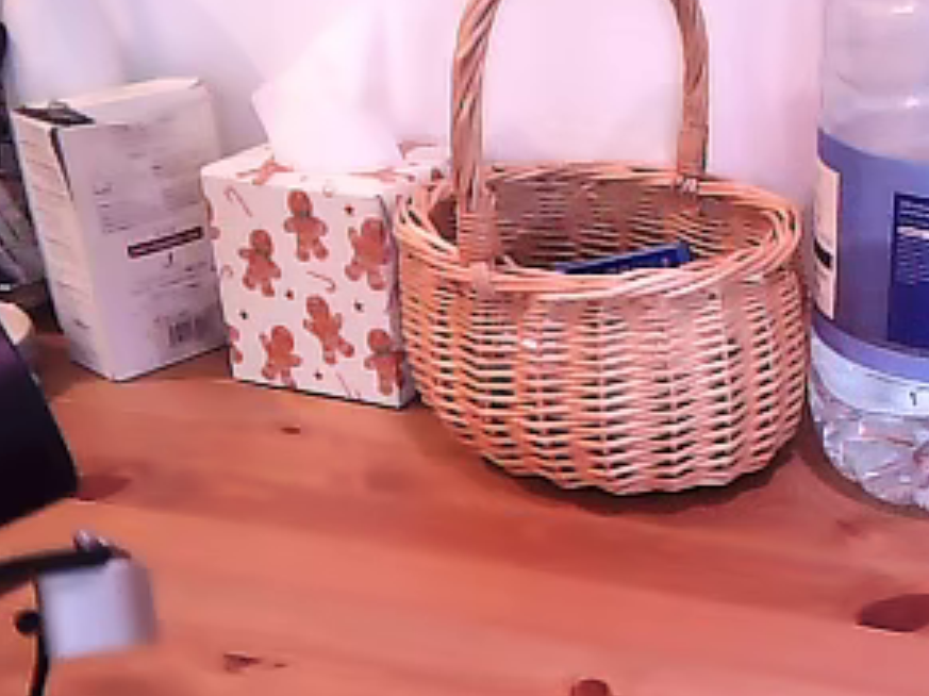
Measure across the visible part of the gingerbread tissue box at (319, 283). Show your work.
Real span ≈ 12.6 cm
Edge pixels: (318, 393), (322, 172)
Span in the image = √((322 - 318)² + (393 - 172)²) = 221 px
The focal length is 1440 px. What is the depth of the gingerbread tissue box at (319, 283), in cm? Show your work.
Distance = focal length × real span / span in the image = 1440 × 12.6 / 221 = 82.1 cm
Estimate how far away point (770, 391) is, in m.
0.69
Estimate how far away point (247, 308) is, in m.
0.81
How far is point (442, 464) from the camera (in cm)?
74.5
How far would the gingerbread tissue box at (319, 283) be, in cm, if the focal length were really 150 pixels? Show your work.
Distance = focal length × real span / span in the image = 150 × 12.6 / 221 = 8.6 cm
